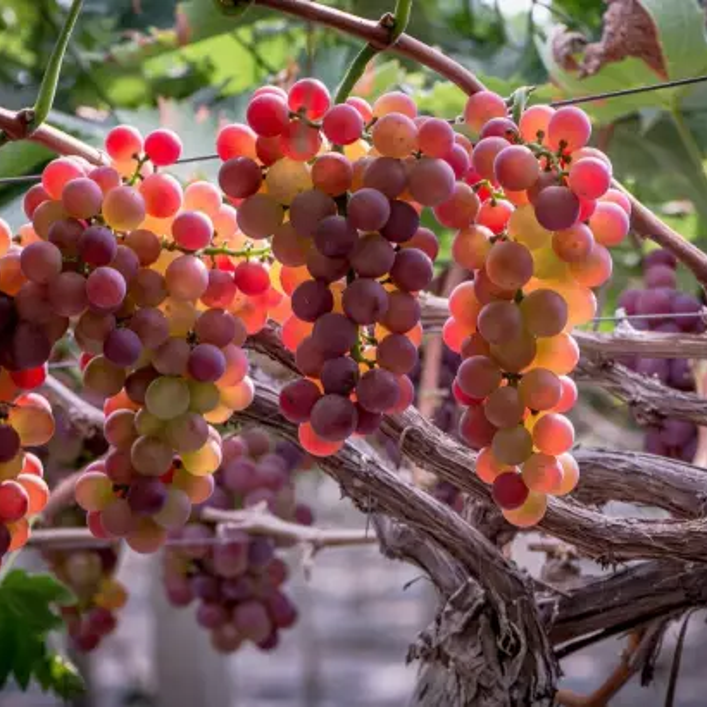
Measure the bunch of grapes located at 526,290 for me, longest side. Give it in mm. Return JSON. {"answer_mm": 239}
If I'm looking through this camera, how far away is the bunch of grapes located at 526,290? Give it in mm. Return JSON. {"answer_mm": 1043}
